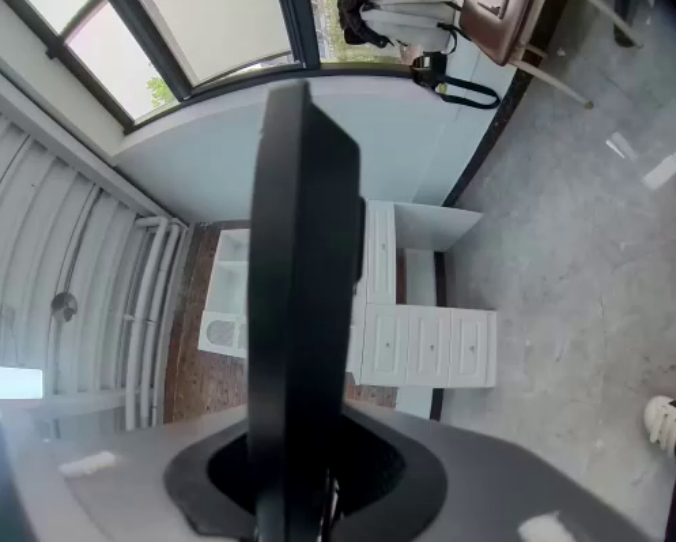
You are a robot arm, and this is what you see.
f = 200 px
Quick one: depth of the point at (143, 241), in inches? 61.5 in
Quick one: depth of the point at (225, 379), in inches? 56.7 in
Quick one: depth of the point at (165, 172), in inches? 50.2 in
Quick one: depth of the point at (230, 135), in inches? 43.6 in
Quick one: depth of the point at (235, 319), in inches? 51.1 in
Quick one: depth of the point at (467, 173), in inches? 53.2 in
